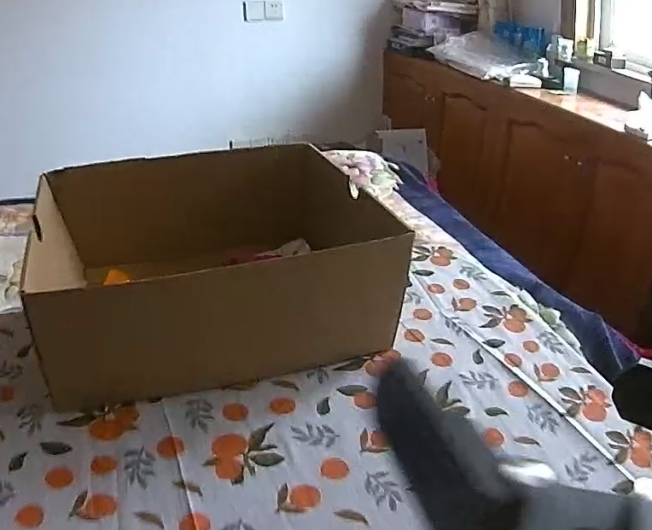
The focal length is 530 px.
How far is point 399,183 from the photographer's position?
149.2 centimetres

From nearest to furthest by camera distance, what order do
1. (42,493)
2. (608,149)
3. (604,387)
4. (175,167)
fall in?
1. (42,493)
2. (604,387)
3. (175,167)
4. (608,149)

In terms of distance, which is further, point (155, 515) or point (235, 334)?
point (235, 334)

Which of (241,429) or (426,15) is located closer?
(241,429)

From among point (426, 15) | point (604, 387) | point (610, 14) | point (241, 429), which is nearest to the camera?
point (241, 429)

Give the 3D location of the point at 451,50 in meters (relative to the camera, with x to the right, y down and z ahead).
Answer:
(0.535, -0.818, 1.929)

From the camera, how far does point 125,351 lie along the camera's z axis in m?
0.368

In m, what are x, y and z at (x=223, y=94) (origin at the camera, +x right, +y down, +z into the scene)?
(-0.417, -0.719, 2.100)

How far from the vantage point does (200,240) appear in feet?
1.977

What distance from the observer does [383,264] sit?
1.398 ft

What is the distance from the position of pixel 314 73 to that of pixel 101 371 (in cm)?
208.3

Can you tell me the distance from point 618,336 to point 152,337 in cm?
91.9

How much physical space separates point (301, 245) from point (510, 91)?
1.415m

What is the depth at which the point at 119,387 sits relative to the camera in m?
0.385

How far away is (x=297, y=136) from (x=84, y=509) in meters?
2.175

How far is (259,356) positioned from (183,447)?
0.319 feet

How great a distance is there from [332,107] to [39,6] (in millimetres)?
1353

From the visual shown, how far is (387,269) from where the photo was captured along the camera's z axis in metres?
0.432

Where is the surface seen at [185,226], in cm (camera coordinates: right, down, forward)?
(-16.1, -4.4, 58.7)

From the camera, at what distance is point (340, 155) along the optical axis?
5.205ft

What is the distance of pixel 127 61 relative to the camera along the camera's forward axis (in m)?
1.856

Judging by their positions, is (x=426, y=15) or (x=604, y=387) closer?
(x=604, y=387)

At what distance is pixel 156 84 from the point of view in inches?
77.05
